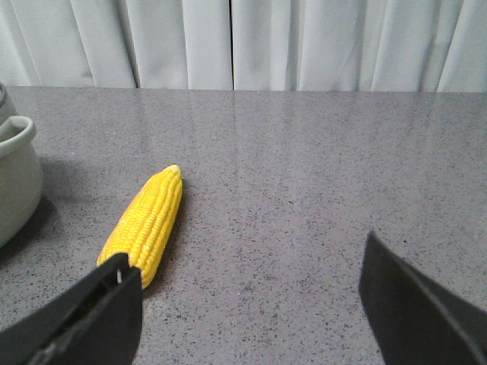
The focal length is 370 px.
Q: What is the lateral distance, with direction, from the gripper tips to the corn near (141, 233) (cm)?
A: 9.4 to the left
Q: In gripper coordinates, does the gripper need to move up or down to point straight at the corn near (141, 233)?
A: down
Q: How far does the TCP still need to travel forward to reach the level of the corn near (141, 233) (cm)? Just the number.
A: 19.6
